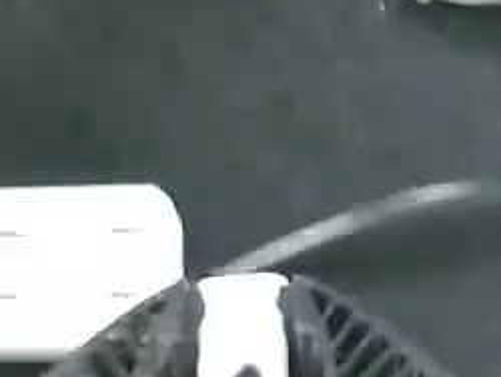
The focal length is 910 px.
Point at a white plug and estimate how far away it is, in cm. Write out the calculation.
Location: (243, 359)
Endpoints: (198, 367), (288, 360)
Size in pixels = sqrt((288 - 198)^2 + (367 - 360)^2) = 90 px
Actual size: about 1.2 cm
Depth = focal length * actual size / size in pixels = 910 * 1.2 / 90 = 12.1 cm
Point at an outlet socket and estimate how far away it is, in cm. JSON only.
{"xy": [43, 269], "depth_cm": 16.9}
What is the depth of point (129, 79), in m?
0.20
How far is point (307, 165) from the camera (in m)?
0.20
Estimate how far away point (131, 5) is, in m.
0.21
